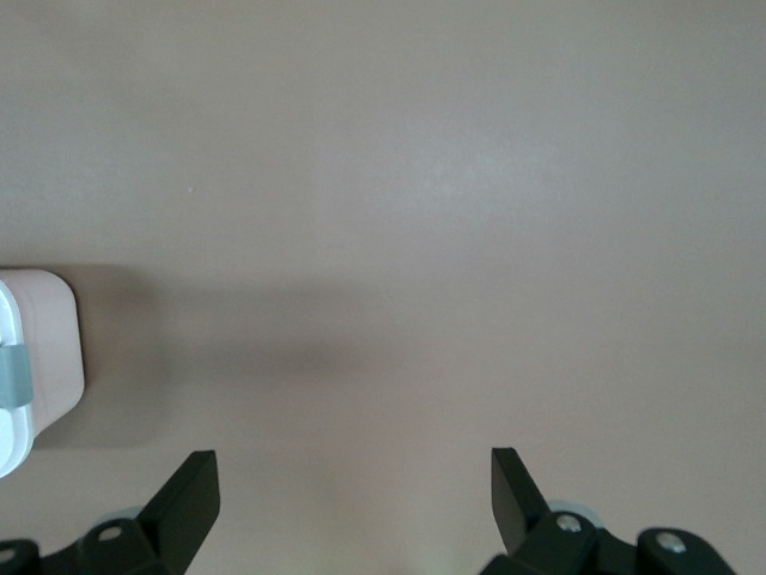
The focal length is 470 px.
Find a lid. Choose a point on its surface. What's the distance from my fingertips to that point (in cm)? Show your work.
Where the fingertips would meet: pixel (355, 458), depth ≈ 16.4 cm
Lid: pixel (17, 428), depth ≈ 47.8 cm
Forward = object depth - fingertip depth = 47.8 - 16.4 = 31.4 cm
Right of the fingertips ≈ -37.3 cm
Down from the fingertips ≈ 8.5 cm
Distance = sqrt(forward^2 + right^2 + down^2) = sqrt(31.4^2 + (-37.3)^2 + 8.5^2) = 49.5 cm
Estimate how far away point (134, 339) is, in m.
0.615
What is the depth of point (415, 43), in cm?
55.2
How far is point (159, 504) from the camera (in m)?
0.118
